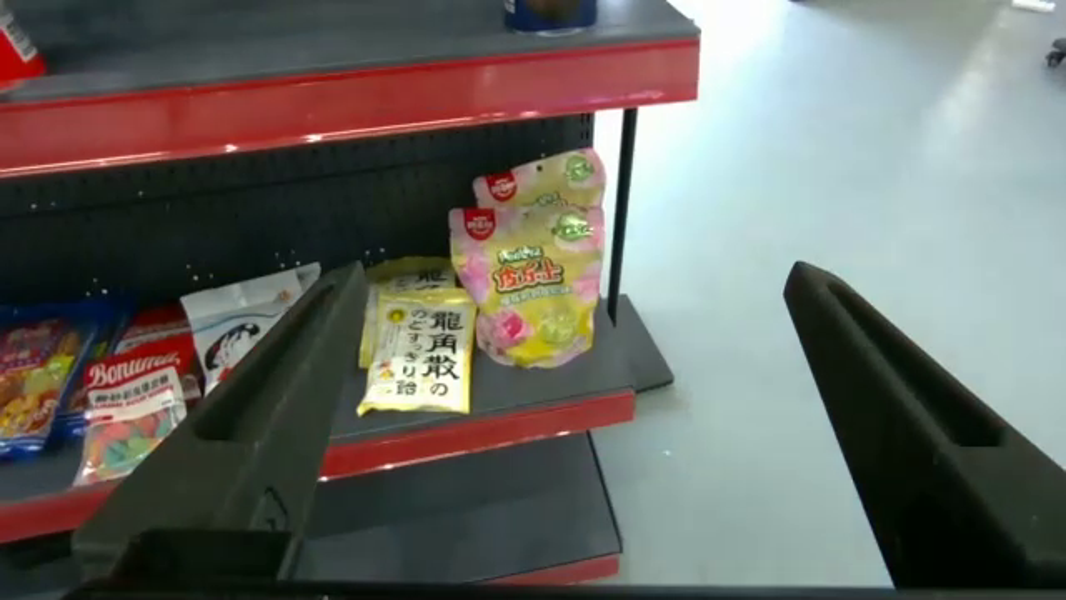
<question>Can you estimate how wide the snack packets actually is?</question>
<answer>~4.8 inches</answer>
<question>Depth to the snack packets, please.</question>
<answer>~27.6 inches</answer>
